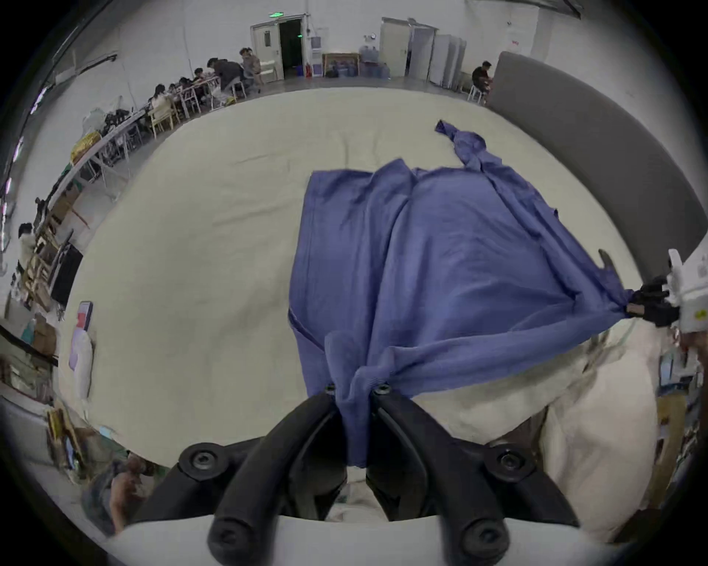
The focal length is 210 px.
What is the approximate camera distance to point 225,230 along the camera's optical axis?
291 mm

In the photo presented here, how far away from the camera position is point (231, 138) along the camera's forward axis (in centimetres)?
49.1

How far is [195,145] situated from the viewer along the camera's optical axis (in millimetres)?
510

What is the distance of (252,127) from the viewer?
52.6 cm

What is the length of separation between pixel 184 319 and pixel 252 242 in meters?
0.153

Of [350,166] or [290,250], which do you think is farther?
[350,166]

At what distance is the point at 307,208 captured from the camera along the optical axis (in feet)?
1.004

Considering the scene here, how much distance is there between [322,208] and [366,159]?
0.180 m

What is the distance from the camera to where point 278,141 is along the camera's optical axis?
1.463ft

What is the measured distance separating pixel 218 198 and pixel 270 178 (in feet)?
0.360

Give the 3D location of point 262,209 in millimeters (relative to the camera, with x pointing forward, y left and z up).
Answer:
(311, 151, 123)

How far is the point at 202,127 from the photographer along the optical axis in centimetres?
62.8

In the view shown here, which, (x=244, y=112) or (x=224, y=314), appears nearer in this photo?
(x=224, y=314)

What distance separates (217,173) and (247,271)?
33.0 cm

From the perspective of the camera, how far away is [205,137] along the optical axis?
537 mm

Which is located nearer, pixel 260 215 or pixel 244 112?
pixel 260 215

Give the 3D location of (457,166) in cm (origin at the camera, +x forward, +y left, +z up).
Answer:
(40.4, -24.0, 27.4)

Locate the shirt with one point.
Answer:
(440, 260)
